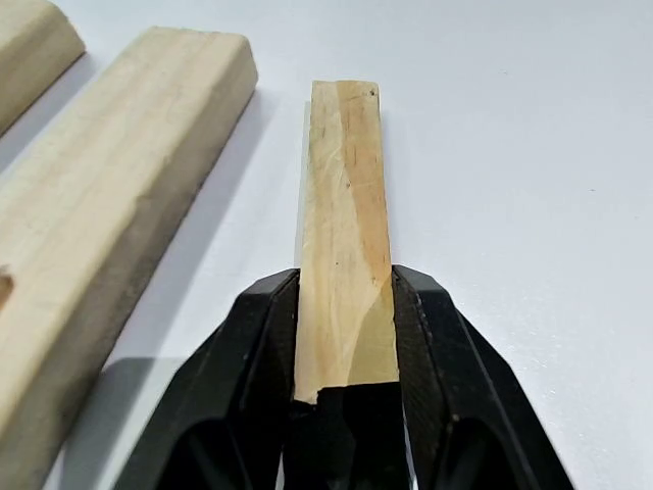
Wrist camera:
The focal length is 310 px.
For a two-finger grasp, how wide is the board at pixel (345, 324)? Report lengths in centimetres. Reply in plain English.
The real width of the board at pixel (345, 324) is roughly 2.8cm.

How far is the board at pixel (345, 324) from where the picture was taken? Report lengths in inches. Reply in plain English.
The depth of the board at pixel (345, 324) is 3.5in.

